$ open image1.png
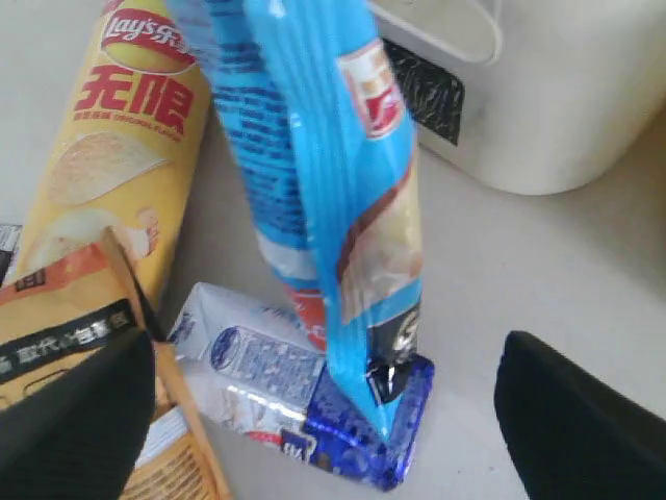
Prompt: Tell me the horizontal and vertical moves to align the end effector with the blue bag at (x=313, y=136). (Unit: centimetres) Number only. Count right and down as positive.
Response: -0.3, -5.1

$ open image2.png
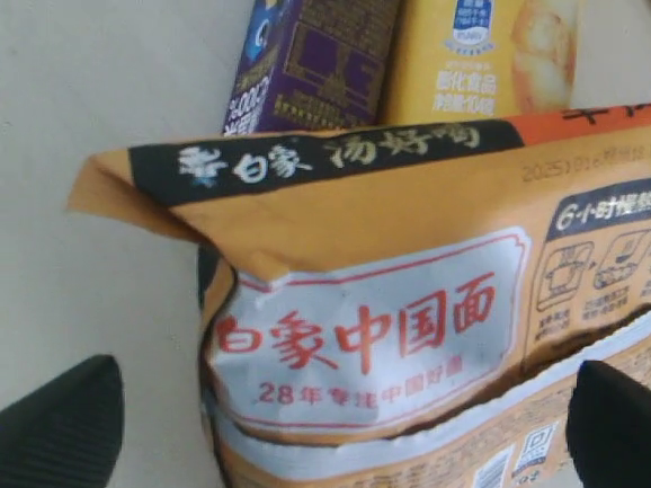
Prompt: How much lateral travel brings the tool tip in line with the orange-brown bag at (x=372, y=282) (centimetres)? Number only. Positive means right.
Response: +0.3

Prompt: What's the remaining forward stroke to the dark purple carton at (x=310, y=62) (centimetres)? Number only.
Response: 4.6

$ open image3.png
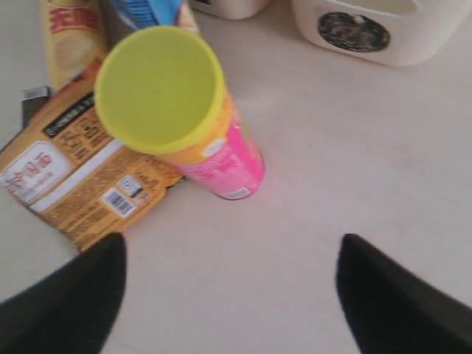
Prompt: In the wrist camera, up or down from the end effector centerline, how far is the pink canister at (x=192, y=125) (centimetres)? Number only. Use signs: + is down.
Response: -2.3

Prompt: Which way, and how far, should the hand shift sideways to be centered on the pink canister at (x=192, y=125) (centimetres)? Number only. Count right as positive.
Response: -2.1

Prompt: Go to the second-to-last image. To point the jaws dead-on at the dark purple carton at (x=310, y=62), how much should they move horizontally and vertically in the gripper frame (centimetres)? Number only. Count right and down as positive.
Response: -1.1, -6.6

